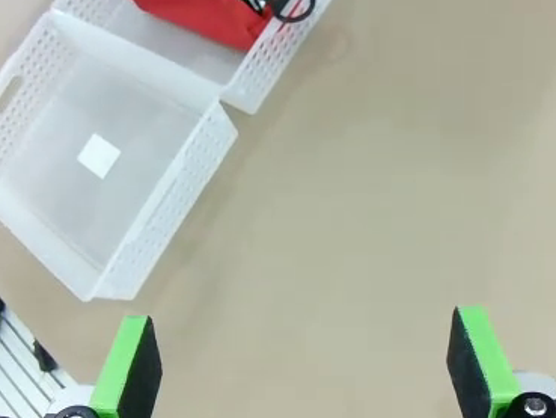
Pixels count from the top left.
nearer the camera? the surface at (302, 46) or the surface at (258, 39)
surface at (258, 39)
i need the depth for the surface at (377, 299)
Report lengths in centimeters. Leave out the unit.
43.9
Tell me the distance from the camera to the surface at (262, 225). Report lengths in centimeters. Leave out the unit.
49.1
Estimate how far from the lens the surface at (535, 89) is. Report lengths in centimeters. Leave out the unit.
44.1
